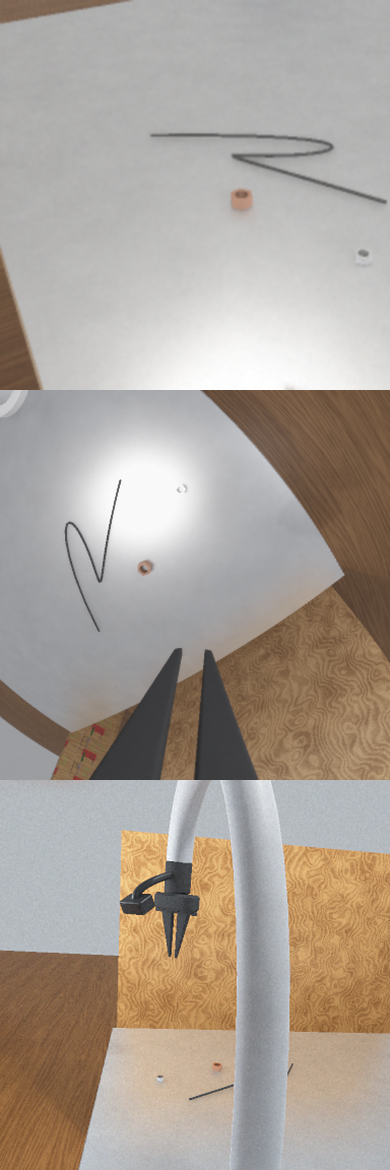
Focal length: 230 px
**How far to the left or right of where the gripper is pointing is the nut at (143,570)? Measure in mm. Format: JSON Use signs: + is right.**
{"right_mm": -98}

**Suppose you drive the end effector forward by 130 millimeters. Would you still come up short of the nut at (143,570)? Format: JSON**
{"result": true}

